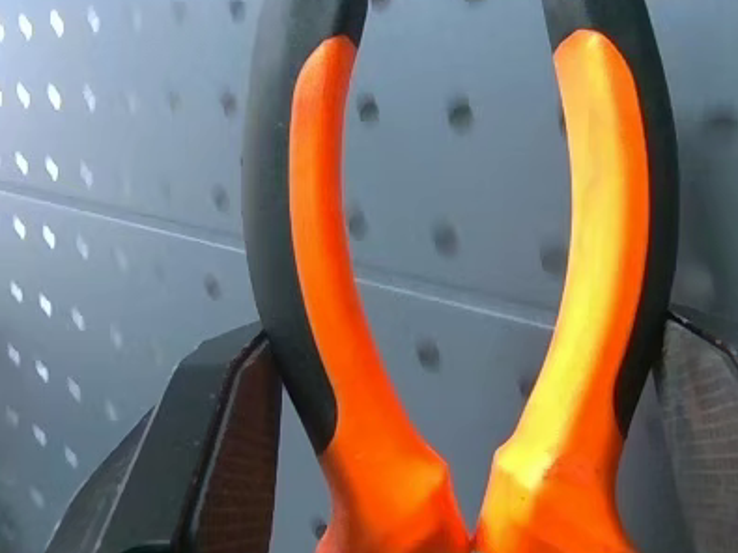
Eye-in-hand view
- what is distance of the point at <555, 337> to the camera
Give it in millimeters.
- Looks like 87 mm.
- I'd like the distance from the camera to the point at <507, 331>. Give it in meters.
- I'd estimate 0.136 m.
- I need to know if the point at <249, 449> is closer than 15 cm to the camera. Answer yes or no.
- Yes.
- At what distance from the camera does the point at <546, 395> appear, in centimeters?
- The point at <546, 395> sits about 8.4 cm away.
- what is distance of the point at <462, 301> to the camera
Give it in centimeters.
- Maybe 14.3 cm.
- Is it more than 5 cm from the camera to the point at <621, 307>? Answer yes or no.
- Yes.
